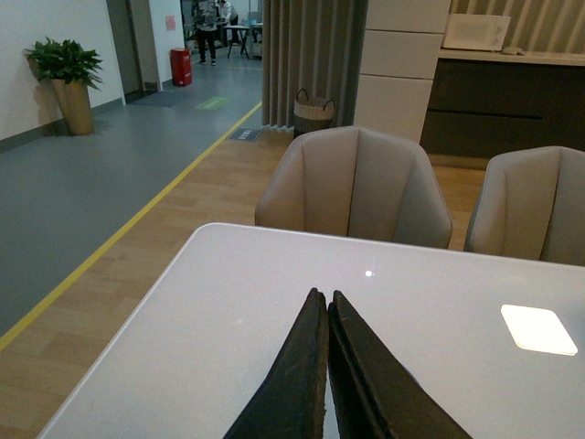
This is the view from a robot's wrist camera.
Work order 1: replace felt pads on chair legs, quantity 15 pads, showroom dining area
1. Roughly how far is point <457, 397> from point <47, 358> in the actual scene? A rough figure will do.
147 centimetres.
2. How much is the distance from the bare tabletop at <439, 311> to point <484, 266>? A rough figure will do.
19 centimetres.
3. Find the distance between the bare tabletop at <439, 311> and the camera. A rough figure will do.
61 centimetres.
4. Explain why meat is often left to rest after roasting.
Resting lets the juices settle back through the meat, so less is lost when it is carved.
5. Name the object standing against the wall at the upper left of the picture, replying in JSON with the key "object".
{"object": "potted plant"}
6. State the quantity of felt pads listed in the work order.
The work order lists 15 felt pads.
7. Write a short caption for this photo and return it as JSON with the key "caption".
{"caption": "A white table with two beige chairs in an open indoor space"}
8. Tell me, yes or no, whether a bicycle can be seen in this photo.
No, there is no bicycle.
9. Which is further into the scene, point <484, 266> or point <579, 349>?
Point <484, 266>.
